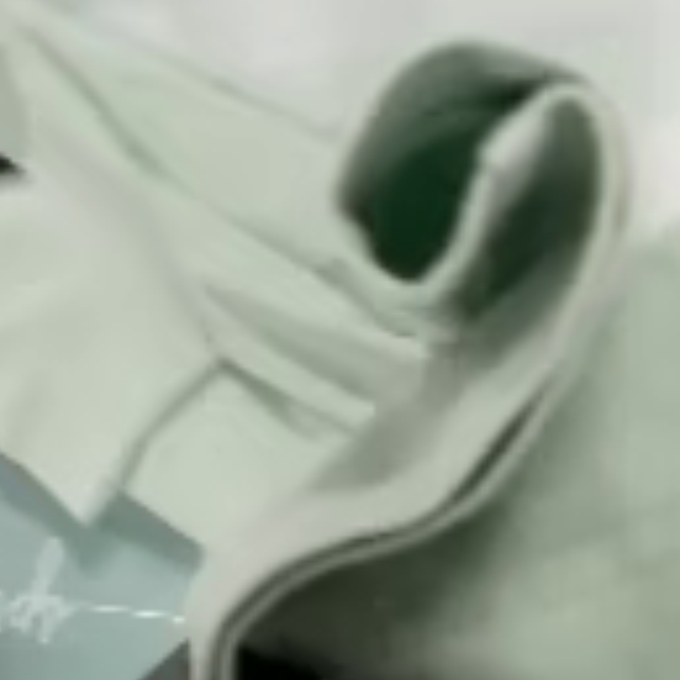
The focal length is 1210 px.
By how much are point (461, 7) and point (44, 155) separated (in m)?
0.193

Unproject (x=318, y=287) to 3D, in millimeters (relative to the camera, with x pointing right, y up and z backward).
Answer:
(-8, 20, -454)

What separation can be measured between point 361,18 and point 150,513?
0.207 m

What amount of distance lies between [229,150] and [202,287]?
0.054m

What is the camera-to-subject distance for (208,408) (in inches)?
18.60

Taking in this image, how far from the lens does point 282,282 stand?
460mm

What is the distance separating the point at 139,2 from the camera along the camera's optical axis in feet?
1.669

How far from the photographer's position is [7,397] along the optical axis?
511 mm

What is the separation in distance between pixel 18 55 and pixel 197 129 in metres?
0.107

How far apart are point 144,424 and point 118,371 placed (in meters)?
0.027

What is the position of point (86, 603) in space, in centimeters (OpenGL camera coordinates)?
(-10.5, -11.0, -49.1)

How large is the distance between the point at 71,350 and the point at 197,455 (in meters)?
0.079

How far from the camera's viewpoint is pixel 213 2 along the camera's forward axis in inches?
19.31

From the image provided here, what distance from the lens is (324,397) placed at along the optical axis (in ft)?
1.476

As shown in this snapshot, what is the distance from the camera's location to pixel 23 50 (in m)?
0.533

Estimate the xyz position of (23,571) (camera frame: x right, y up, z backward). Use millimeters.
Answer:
(-137, -101, -511)

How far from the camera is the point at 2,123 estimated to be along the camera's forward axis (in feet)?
1.765

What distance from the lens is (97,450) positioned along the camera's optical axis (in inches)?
19.01
